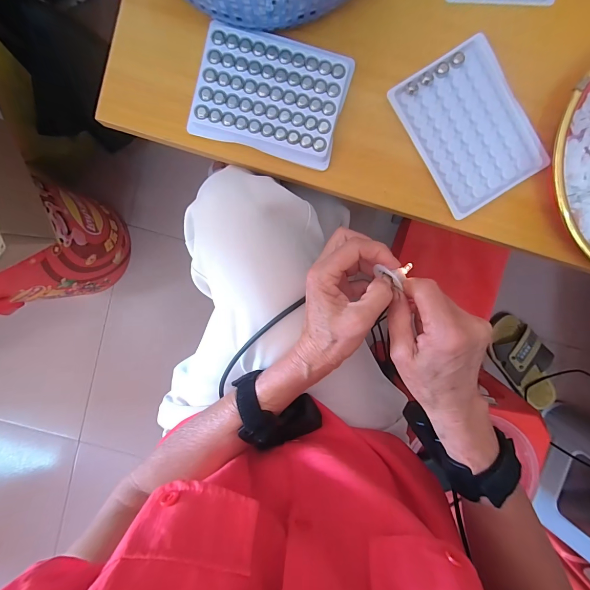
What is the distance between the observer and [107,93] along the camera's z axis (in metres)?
0.270

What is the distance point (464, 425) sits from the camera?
24.2 centimetres

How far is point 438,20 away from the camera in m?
0.264

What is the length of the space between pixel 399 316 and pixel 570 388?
868 millimetres

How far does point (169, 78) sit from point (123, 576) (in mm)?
360

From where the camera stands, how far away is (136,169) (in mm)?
727

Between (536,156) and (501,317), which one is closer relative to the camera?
(536,156)

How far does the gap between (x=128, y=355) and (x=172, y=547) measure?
812 mm

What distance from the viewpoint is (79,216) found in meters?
0.600

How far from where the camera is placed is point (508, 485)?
0.238 meters

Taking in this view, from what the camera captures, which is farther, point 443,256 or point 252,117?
point 443,256

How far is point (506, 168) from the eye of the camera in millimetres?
274

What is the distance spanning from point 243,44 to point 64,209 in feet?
1.646

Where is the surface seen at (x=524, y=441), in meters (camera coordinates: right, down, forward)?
(0.399, 0.254, 0.527)

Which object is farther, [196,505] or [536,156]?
[536,156]

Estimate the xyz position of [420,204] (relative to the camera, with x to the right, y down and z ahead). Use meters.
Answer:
(0.116, -0.084, 0.280)

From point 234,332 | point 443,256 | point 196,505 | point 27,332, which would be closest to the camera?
point 196,505

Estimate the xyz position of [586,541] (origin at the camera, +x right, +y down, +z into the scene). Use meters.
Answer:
(0.620, 0.523, 0.644)

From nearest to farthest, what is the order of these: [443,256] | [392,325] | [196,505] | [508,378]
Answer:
[196,505], [392,325], [443,256], [508,378]

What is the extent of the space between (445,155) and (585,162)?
120 mm

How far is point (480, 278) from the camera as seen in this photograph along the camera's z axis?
0.682 metres

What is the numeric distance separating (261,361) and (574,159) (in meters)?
0.337

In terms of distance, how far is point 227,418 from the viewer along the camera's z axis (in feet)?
0.859
